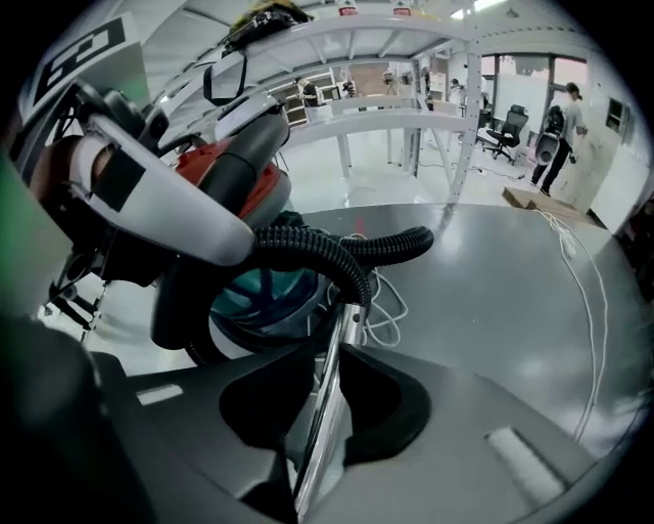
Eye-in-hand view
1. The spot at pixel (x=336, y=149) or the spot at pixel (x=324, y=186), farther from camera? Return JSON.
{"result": "spot at pixel (x=336, y=149)"}
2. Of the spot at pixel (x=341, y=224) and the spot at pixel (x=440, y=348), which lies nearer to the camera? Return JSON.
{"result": "spot at pixel (x=440, y=348)"}
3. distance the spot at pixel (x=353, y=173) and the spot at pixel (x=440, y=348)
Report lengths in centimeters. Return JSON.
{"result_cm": 131.3}
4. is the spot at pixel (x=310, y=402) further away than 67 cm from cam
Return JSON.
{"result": false}
